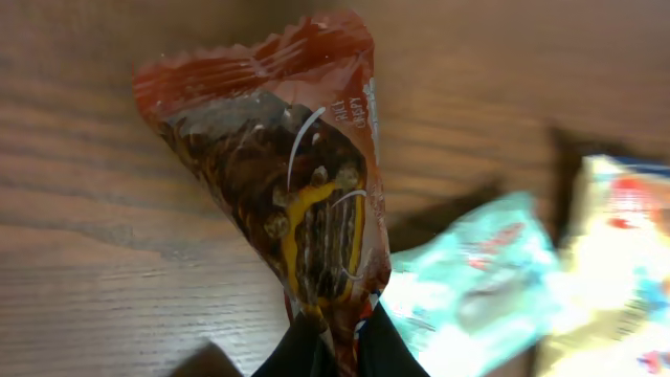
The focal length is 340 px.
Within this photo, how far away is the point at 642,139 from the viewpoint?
0.244 meters

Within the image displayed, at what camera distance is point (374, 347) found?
0.064 metres

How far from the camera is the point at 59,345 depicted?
0.451 ft

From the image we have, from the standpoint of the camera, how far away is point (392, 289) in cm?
15.4

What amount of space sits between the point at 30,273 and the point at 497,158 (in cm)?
23.5

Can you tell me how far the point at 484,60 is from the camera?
198 mm

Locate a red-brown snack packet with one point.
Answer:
[304,199]

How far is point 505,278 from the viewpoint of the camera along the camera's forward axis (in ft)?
0.540

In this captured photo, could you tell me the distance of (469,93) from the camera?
19.5cm

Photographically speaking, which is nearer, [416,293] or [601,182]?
[416,293]

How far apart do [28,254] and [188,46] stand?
4.19 inches

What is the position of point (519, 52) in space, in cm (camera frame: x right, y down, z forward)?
(11.1, -8.3, 20.6)

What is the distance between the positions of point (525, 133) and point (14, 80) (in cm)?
25.3

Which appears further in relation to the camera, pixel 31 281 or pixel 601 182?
pixel 601 182

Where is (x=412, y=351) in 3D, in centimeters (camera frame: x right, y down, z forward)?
(3.4, 7.4, 15.4)

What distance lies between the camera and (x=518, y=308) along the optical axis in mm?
165

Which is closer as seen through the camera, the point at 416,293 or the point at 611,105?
the point at 416,293

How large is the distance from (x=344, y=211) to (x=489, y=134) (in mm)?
168
